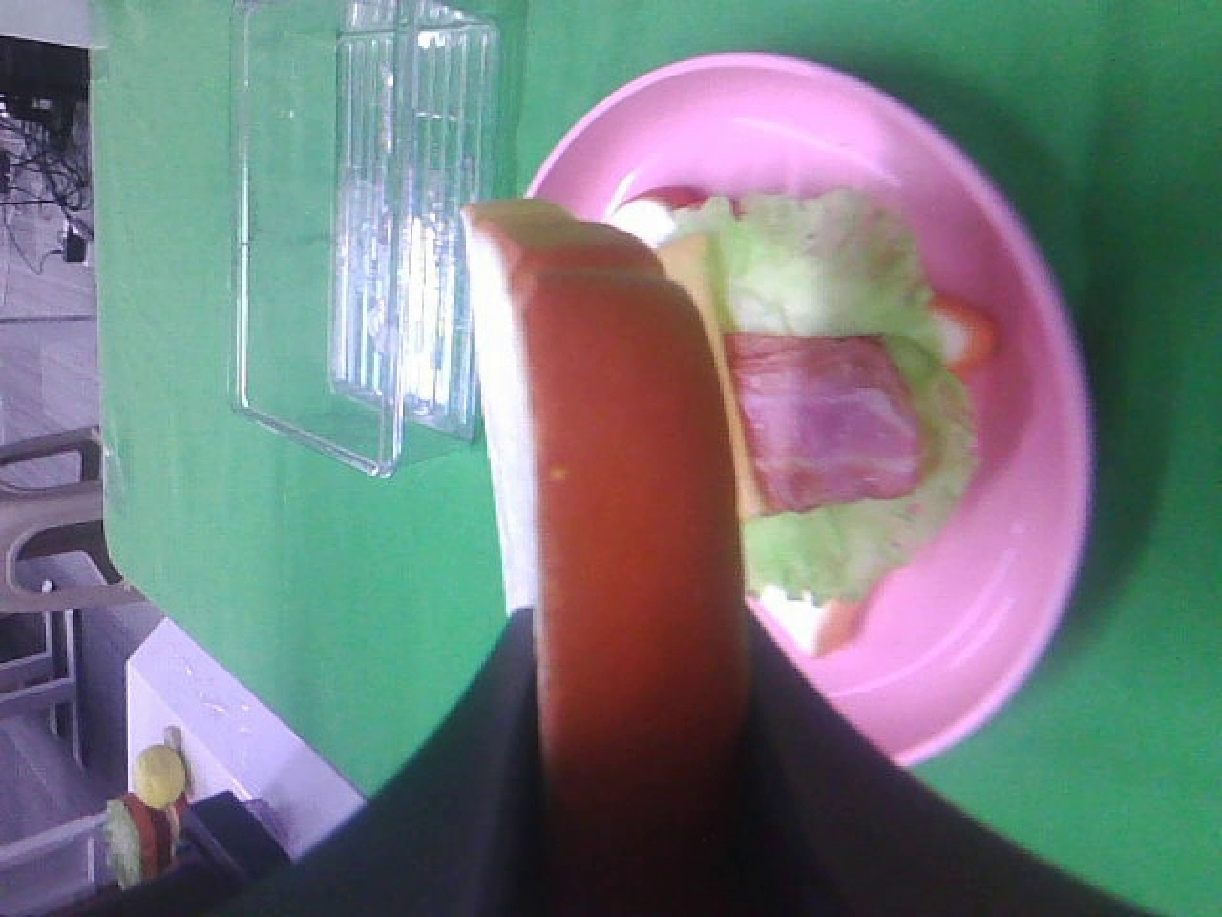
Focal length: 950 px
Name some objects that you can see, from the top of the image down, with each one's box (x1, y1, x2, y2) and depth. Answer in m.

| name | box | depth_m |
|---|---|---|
| clear plastic container | [235, 0, 500, 476] | 0.443 |
| pink plate | [529, 53, 1090, 764] | 0.261 |
| green lettuce leaf | [676, 189, 976, 600] | 0.256 |
| pink ham slice | [726, 334, 924, 512] | 0.252 |
| clear plastic container | [0, 814, 113, 915] | 1.498 |

